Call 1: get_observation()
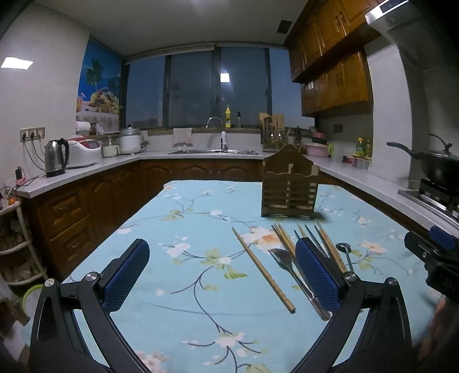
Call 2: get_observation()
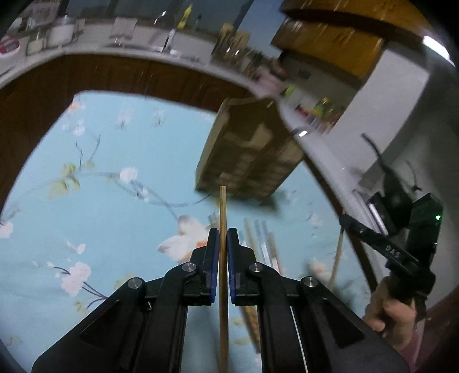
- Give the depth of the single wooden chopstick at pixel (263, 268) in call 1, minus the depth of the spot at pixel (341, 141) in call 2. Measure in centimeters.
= -50.6
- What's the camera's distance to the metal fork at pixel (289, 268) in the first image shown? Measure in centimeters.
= 24.2
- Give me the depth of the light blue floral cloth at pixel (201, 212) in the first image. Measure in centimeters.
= 44.5
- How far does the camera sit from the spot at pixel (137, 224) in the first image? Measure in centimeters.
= 36.8
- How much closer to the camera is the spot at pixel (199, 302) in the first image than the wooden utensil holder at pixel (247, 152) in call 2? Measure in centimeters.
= 6.1
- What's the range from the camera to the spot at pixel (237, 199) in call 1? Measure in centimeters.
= 53.6
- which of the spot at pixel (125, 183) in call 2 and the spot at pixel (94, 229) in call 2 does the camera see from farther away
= spot at pixel (125, 183) in call 2
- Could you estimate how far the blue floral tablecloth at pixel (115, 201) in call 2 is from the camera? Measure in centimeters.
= 21.4
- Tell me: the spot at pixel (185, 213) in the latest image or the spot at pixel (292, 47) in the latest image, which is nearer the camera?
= spot at pixel (185, 213) in the latest image
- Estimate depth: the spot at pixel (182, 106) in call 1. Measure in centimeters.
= 190.1
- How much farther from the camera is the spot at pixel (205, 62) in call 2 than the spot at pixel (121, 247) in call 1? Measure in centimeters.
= 89.9
